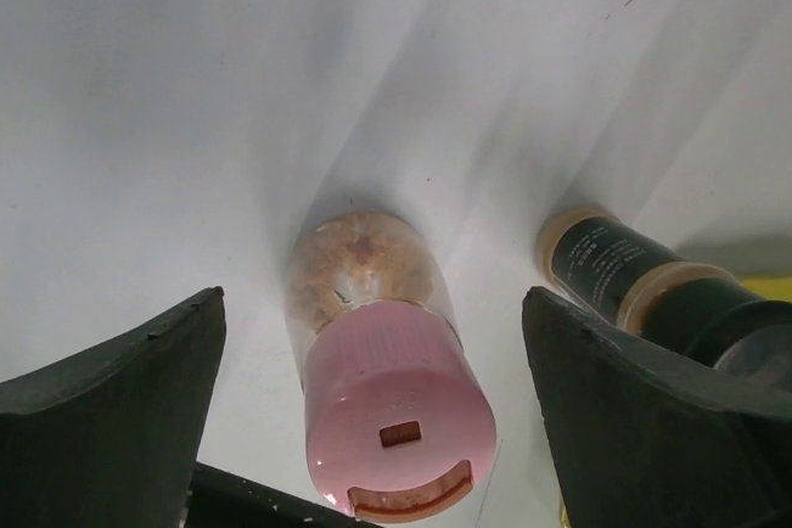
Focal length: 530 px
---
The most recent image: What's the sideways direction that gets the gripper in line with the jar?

right

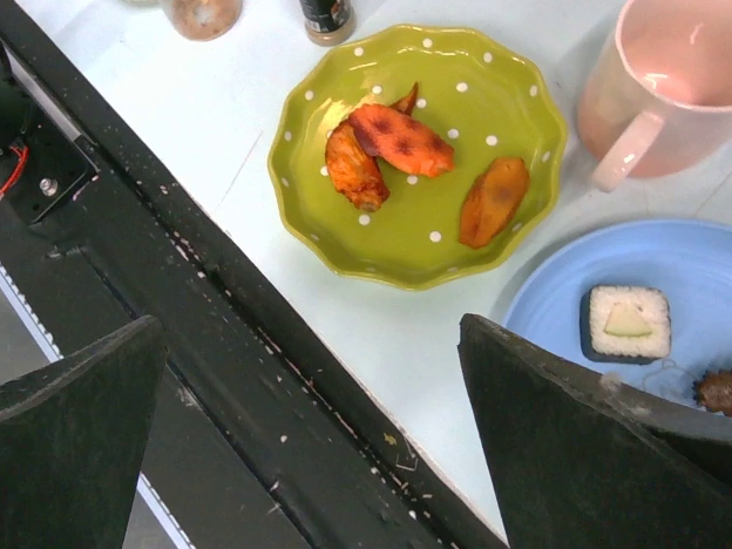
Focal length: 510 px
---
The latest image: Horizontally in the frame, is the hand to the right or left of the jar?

right

